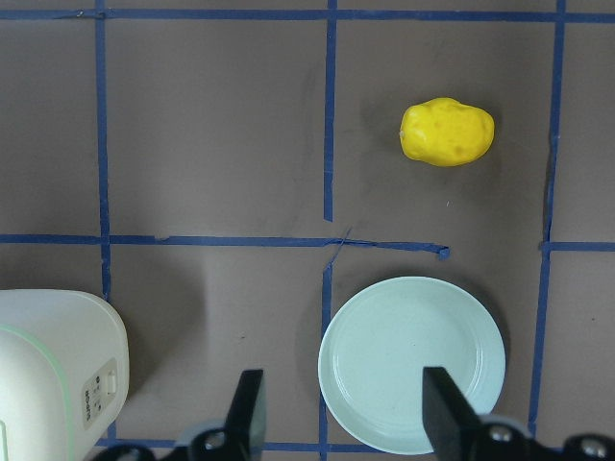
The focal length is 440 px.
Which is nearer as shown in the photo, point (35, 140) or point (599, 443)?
point (599, 443)

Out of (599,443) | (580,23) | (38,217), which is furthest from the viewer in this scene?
(38,217)

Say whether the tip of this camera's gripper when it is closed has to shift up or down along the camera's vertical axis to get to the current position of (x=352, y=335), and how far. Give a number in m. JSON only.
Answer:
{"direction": "down", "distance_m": 0.058}

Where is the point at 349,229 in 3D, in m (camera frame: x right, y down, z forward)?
(0.039, 0.002, 0.484)

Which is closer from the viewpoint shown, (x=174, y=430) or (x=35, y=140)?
(x=35, y=140)

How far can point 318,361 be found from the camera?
0.47 meters

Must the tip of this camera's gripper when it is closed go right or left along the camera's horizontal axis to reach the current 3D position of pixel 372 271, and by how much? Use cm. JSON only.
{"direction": "right", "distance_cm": 5.4}

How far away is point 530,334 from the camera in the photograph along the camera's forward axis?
1.619 ft

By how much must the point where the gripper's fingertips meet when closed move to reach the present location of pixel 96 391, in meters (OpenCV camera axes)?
(-0.207, 0.088, 0.240)

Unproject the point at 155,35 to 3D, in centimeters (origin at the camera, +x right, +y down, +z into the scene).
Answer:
(-16.6, -20.2, 46.4)

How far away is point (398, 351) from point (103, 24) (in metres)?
0.47

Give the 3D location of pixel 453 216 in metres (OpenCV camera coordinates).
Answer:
(0.151, -0.012, 0.480)

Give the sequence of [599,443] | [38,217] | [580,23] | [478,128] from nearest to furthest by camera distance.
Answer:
[599,443]
[478,128]
[580,23]
[38,217]

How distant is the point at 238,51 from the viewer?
1.525 feet

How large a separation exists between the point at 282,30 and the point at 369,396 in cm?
40.6

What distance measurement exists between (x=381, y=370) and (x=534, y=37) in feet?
1.27

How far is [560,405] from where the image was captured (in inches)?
19.75

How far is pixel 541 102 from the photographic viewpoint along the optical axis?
0.47m

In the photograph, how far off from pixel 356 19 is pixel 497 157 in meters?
0.21

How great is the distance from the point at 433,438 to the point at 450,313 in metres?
0.35

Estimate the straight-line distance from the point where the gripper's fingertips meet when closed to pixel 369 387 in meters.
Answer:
0.36

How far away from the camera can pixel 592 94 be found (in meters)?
0.46

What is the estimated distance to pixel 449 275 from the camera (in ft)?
1.60

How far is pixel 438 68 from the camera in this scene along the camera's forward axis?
0.46 metres

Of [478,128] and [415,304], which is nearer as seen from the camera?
[478,128]

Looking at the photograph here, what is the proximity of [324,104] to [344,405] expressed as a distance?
329 millimetres

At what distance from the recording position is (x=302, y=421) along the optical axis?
0.51 meters
